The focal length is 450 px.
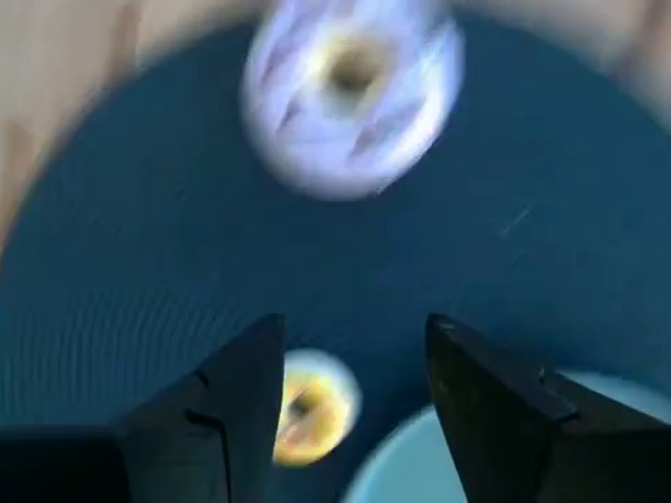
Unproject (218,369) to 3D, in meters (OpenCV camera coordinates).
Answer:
(-0.019, 0.020, 0.074)

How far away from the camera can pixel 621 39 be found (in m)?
0.203

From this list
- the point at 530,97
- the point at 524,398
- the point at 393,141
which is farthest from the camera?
the point at 530,97

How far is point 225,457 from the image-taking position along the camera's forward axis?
61 millimetres

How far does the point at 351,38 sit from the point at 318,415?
15.9 cm

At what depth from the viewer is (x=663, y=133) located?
204mm

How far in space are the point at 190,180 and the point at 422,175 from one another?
0.356 ft

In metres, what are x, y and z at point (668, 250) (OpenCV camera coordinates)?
(0.150, 0.000, 0.208)

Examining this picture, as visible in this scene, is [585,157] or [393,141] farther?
[585,157]

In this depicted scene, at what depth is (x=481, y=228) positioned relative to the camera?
0.210 metres

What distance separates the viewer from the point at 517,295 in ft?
0.694

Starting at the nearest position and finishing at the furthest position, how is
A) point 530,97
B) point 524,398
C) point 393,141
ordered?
point 524,398
point 393,141
point 530,97

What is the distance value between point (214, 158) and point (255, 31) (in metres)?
0.061

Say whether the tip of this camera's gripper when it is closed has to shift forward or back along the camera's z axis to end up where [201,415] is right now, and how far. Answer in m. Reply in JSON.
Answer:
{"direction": "back", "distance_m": 0.050}

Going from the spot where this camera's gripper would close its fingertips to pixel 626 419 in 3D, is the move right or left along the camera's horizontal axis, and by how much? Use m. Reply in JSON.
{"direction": "right", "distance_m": 0.032}

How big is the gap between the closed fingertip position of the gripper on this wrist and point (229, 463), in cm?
5.2

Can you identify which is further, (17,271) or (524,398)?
(17,271)

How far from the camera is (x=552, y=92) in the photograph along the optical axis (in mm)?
204

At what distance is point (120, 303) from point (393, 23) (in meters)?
0.176

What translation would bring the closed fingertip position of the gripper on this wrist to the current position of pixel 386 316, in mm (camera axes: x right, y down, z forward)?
(18, 12, 105)

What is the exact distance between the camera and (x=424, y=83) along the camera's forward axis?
6.96 inches

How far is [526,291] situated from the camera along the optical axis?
0.211 meters

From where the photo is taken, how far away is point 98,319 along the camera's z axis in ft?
0.717

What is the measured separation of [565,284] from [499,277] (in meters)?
0.030

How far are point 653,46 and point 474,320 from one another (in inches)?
5.66

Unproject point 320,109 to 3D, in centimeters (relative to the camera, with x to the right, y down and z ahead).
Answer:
(-0.6, -5.5, 17.7)
